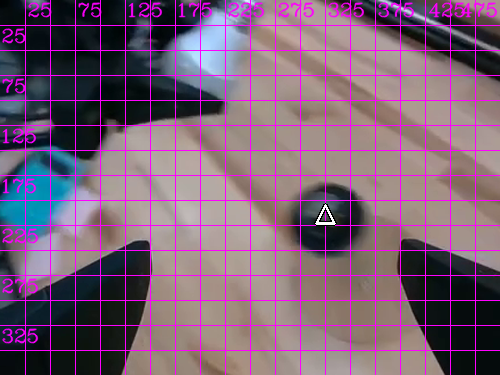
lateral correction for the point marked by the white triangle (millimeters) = 40 right
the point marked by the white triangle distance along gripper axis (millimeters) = 143
